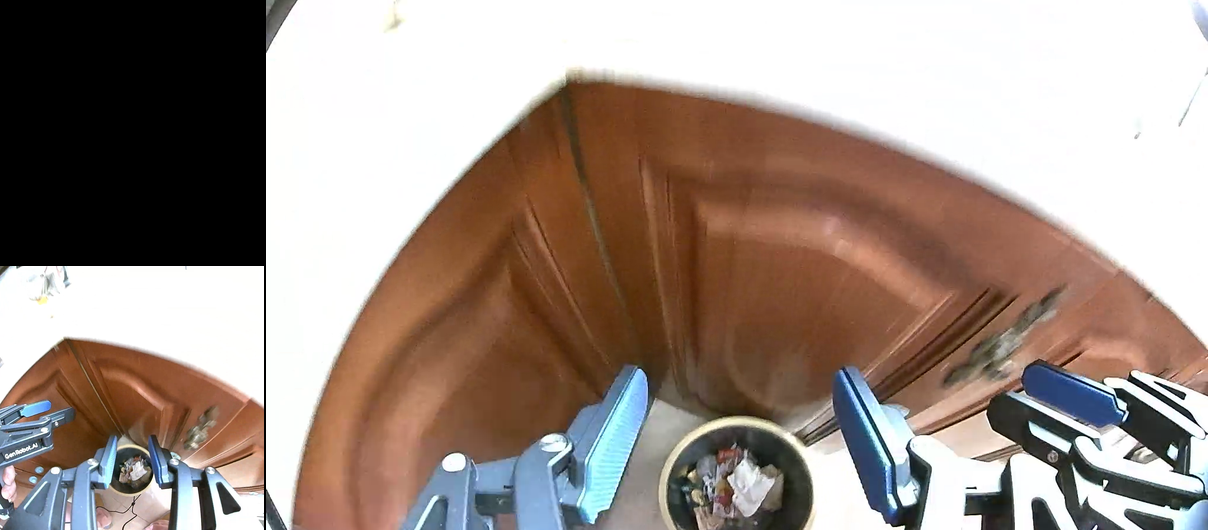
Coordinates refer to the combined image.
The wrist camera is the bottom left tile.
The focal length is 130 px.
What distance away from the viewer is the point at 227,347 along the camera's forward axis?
0.217 ft

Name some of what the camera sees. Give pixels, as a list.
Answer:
- blurred metal handle (201, 428)

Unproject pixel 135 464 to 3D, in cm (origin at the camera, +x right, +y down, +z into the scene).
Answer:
(1.6, 32.8, 55.6)

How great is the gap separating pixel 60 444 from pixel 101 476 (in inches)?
15.72

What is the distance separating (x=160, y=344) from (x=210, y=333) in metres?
0.049

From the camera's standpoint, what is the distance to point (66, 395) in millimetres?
319

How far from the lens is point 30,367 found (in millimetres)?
191

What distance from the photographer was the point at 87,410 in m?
0.418

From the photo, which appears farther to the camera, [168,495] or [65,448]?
[168,495]

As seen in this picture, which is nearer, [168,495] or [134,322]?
[134,322]

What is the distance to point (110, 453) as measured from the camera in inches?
3.67

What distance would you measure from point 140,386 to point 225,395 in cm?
13.2

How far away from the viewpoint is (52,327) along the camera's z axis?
7.81 inches

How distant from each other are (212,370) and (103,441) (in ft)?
2.071

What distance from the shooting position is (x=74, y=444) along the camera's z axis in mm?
439

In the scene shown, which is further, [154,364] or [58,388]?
[58,388]

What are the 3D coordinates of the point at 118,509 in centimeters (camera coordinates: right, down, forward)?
(-7.6, 63.5, 49.6)

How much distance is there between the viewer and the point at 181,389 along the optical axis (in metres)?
0.135
